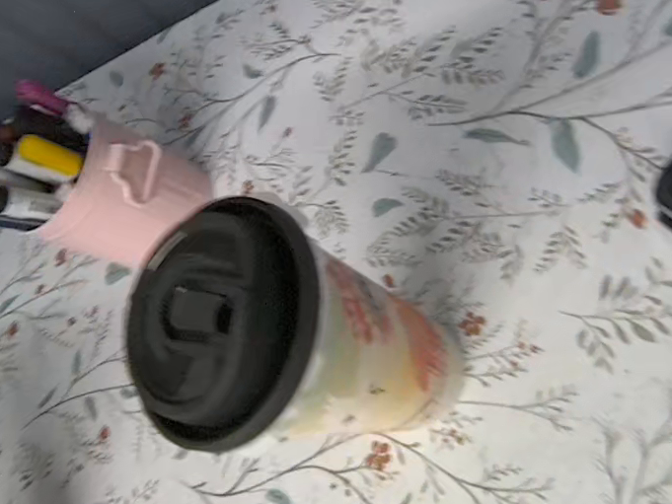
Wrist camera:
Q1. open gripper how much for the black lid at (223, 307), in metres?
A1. Roughly 0.075 m

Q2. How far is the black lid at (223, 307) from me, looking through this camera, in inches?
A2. Roughly 9.3 in

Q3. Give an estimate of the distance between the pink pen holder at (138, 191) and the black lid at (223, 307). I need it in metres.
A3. Roughly 0.262 m

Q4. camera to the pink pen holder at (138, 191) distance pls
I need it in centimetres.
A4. Roughly 46.8 cm

